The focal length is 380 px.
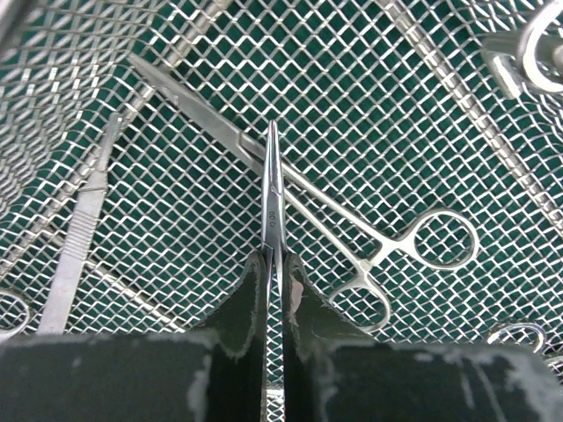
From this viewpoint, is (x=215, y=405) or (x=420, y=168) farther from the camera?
(x=420, y=168)

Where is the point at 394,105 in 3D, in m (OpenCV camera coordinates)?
(0.039, -0.036, 0.130)

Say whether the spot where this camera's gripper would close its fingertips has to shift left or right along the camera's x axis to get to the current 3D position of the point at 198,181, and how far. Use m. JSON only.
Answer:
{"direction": "left", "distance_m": 0.029}

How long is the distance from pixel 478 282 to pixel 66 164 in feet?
0.563

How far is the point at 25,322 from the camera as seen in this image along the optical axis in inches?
6.68

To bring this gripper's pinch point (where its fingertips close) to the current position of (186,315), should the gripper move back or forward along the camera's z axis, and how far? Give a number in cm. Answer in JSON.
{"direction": "forward", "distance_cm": 2.3}

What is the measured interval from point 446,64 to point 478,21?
15 millimetres

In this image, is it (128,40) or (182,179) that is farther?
(182,179)

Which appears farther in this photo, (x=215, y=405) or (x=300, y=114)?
(x=300, y=114)

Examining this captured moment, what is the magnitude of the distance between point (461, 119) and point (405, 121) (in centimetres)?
1.9

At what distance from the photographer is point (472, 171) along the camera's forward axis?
0.139 meters

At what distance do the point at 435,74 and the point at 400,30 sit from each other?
19 millimetres

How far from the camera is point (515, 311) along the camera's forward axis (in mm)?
165

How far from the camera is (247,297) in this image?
0.319 ft

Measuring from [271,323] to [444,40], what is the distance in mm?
103

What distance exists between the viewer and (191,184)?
146 mm

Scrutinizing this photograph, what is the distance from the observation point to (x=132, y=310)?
0.172 m

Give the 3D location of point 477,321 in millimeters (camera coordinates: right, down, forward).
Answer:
(88, 50, 170)

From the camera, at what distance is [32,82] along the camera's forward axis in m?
0.090

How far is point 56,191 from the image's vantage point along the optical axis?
0.482 ft

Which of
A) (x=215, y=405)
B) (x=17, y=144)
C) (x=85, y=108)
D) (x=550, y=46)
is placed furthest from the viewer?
(x=85, y=108)

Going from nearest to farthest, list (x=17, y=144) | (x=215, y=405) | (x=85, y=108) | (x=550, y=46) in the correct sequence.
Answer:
(x=215, y=405)
(x=550, y=46)
(x=17, y=144)
(x=85, y=108)

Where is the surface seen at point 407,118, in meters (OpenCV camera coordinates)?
(0.044, -0.032, 0.132)

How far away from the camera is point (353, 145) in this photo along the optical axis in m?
0.136

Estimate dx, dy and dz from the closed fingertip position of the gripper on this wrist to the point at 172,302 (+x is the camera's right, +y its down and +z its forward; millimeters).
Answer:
(-46, 22, 19)

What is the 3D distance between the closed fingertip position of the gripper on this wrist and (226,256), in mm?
23

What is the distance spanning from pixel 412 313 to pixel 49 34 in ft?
0.527
